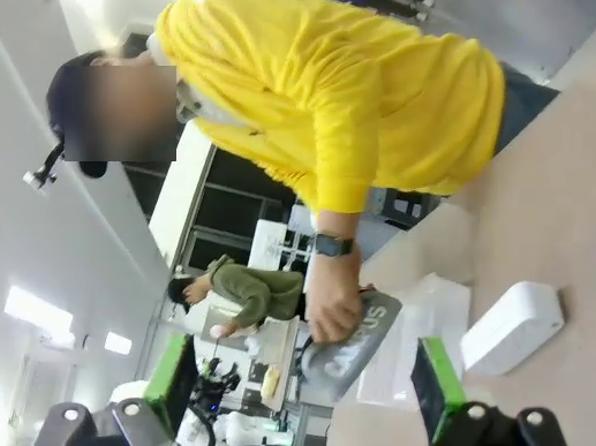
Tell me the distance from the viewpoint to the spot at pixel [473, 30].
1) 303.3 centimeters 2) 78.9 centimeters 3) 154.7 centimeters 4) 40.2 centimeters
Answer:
1) 303.3 centimeters
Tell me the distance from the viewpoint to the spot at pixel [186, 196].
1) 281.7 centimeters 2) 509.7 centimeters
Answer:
2) 509.7 centimeters
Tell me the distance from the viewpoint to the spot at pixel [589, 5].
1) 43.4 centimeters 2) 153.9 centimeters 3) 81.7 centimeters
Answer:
2) 153.9 centimeters
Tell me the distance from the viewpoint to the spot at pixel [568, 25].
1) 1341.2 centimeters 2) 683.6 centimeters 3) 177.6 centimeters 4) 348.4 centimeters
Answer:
3) 177.6 centimeters
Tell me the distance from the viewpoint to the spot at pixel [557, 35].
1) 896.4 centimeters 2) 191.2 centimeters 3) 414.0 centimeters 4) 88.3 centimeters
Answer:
2) 191.2 centimeters
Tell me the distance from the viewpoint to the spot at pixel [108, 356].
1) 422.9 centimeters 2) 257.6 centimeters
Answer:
1) 422.9 centimeters
